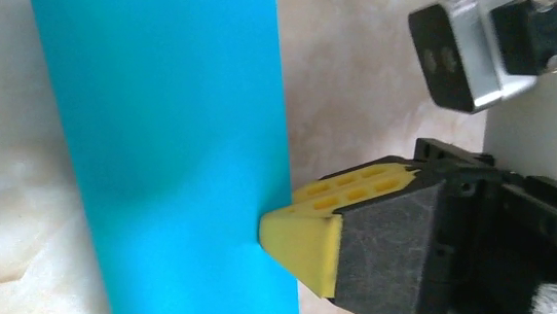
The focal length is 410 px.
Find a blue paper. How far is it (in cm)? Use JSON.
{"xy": [164, 59], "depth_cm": 13.4}
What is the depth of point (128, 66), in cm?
12.9
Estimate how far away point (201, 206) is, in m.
0.151
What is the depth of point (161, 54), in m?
0.133
